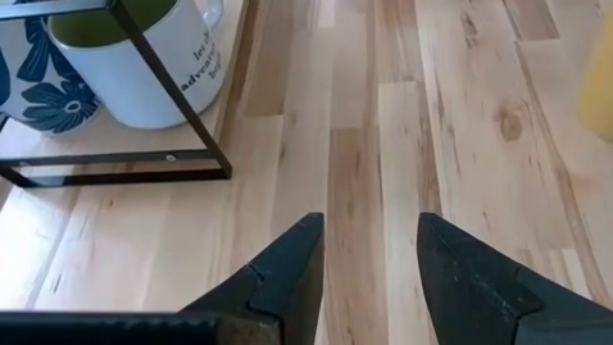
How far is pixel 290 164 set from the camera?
355 mm

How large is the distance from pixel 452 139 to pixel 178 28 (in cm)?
22.5

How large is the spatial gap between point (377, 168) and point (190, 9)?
18.3 cm

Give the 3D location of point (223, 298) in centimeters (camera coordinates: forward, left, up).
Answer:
(6.5, 1.2, -1.9)

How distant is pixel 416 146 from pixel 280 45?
190 millimetres

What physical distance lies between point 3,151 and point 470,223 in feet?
1.247

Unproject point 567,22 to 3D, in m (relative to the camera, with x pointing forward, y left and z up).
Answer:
(0.381, -0.256, 0.147)

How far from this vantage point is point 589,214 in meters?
0.283

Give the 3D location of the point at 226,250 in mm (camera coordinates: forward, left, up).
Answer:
(325, 60, -60)

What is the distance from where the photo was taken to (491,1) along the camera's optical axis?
414 mm

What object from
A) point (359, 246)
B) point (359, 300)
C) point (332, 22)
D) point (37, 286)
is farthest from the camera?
point (332, 22)

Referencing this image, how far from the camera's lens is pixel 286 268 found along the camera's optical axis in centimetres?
7.5

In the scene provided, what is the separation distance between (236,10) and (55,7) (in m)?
0.216

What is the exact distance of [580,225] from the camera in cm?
28.1

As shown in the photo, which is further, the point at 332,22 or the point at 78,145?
the point at 332,22

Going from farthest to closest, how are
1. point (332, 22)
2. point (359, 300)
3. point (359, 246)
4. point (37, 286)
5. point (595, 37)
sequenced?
point (332, 22), point (595, 37), point (37, 286), point (359, 246), point (359, 300)

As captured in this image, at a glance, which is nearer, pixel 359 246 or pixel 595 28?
pixel 359 246

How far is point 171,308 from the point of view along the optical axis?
31.0 centimetres

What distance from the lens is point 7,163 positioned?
0.358m

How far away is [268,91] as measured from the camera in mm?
405

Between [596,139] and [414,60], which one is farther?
[414,60]

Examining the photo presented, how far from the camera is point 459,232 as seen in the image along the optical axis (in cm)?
9.0

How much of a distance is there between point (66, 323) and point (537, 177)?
0.334 meters
